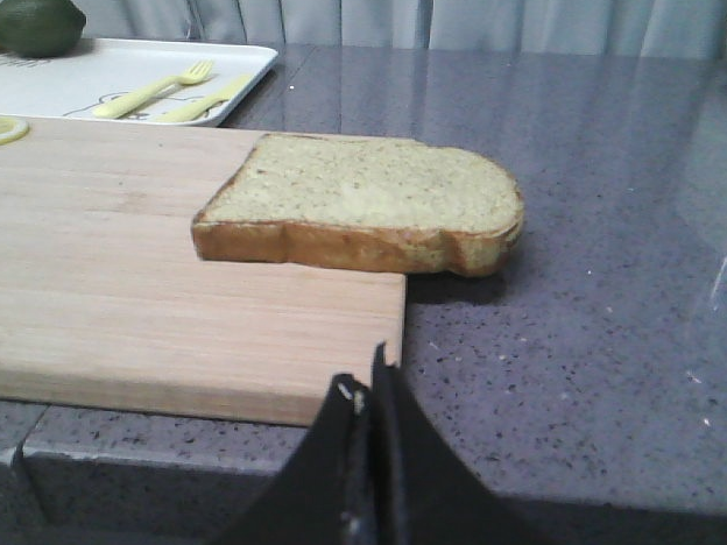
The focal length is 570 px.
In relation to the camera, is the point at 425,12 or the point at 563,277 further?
the point at 425,12

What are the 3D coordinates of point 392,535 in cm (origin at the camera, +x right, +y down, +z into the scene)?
(0.3, 3.2, 7.1)

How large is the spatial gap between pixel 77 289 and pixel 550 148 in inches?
13.14

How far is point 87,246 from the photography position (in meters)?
0.26

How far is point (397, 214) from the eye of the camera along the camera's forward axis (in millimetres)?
254

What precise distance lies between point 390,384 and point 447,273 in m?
0.18

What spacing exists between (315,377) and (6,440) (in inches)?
3.95

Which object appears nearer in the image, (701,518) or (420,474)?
(420,474)

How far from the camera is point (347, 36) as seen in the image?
0.71 m

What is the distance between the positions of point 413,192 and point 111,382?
0.16 meters

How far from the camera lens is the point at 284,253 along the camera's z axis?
250 millimetres

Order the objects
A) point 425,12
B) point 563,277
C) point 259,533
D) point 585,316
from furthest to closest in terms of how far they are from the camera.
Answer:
point 425,12 > point 563,277 > point 585,316 > point 259,533

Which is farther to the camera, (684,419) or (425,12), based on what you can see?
(425,12)

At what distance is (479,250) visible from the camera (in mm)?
244

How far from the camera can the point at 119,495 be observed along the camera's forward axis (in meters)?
0.19

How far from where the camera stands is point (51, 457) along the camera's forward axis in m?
0.18

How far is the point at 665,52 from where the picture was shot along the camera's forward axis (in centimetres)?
68.9

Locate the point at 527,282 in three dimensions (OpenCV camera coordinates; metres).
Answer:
(0.077, 0.005, 0.273)

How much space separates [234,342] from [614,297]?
17.1 centimetres

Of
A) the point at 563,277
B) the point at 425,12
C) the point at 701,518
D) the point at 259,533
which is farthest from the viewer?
the point at 425,12

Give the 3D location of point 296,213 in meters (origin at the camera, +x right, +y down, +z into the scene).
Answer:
(-0.030, -0.026, 0.254)

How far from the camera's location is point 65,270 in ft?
0.79

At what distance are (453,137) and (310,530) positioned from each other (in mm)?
405
